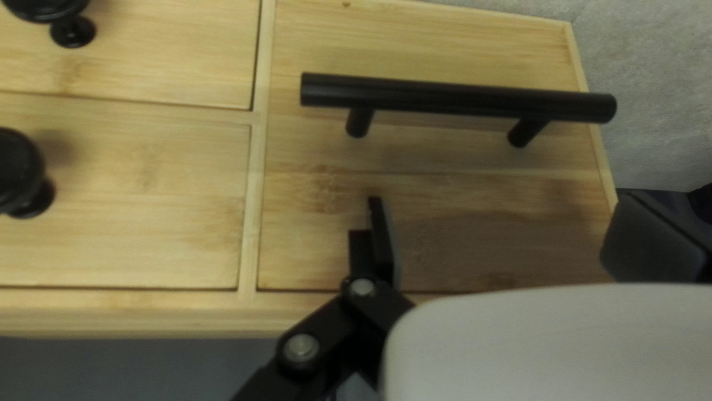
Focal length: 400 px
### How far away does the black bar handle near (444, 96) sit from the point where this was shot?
Roughly 15.4 cm

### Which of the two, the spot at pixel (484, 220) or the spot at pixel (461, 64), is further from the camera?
The spot at pixel (461, 64)

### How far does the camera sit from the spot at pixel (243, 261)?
Roughly 14.8 cm

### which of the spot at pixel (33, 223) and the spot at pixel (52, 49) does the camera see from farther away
The spot at pixel (52, 49)

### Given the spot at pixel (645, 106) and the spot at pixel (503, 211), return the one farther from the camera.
The spot at pixel (645, 106)

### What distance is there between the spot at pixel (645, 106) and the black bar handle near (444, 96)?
Roughly 25.2 cm

